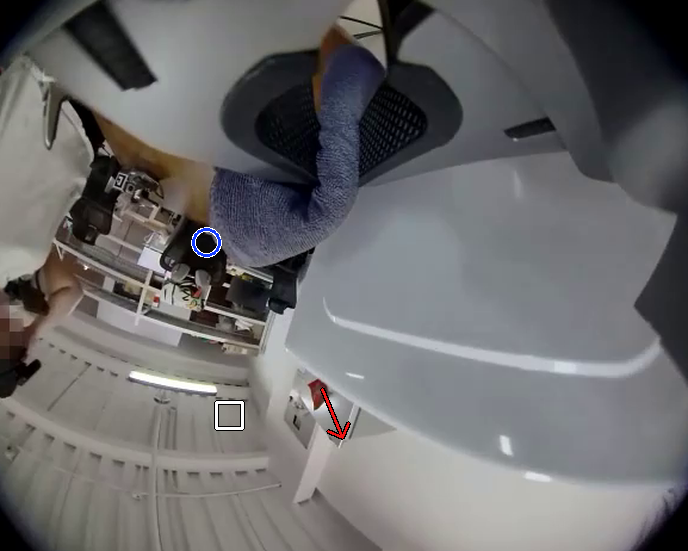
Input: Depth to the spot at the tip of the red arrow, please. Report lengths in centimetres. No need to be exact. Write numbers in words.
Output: Sixty centimetres
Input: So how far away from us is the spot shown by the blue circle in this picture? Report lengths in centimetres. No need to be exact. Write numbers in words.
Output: One hundred twenty centimetres
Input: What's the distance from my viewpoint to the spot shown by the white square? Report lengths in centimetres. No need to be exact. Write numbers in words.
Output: Two hundred six centimetres
